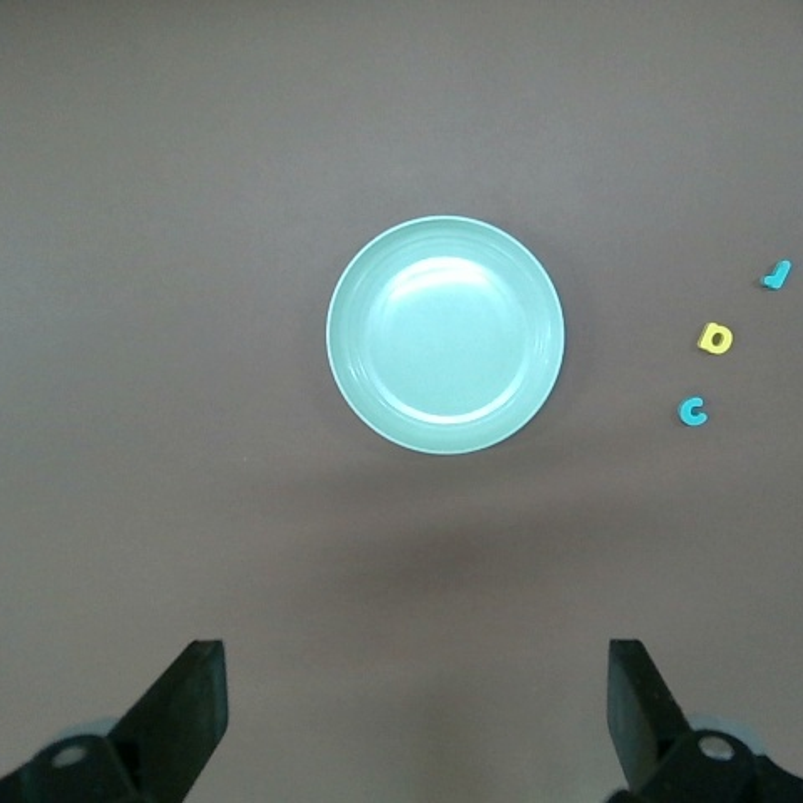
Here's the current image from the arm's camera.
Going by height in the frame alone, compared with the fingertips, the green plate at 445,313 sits higher.
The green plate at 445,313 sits 416 mm from the gripper's fingertips.
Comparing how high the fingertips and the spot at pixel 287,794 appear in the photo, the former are higher.
